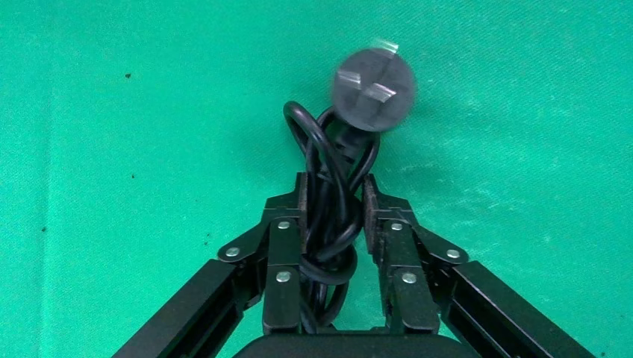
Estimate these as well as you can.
So how far away from us is the surface at (372, 19) in this picture? (in cm)
16.2cm
What's the camera depth reading for the surface at (218, 114)? (in cm)
17.9cm
Which of these two is further from the camera: the surface at (34, 134), the surface at (504, 307)?
the surface at (34, 134)
What's the distance to the surface at (136, 32) from the camera position? (in cm)
17.2cm
So is the surface at (165, 36) further from the camera than 6.9cm, would you say? True or false?
true
